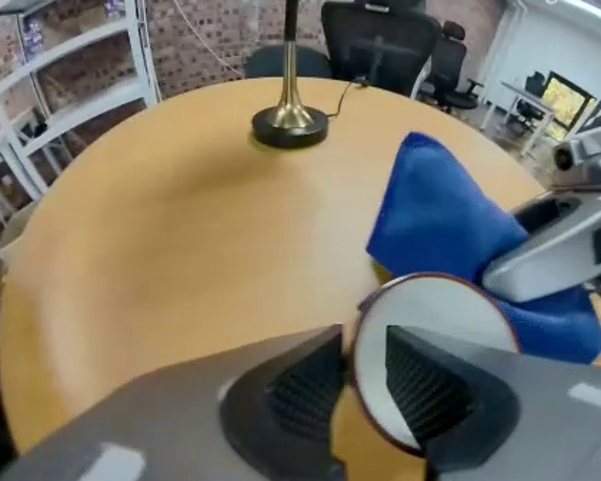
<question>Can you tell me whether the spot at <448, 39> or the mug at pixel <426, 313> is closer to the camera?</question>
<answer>The mug at pixel <426, 313>.</answer>
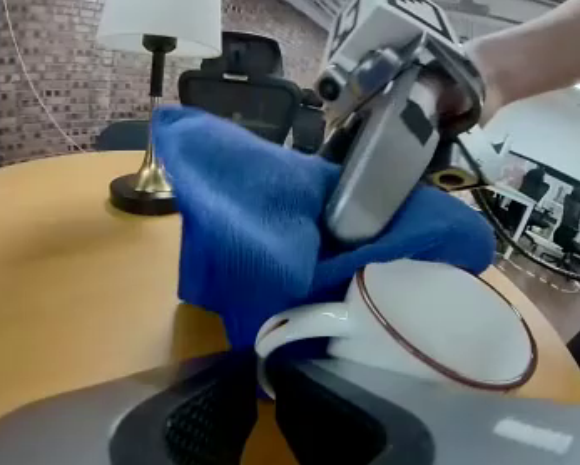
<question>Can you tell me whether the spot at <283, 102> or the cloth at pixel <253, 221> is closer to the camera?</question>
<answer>The cloth at pixel <253, 221>.</answer>
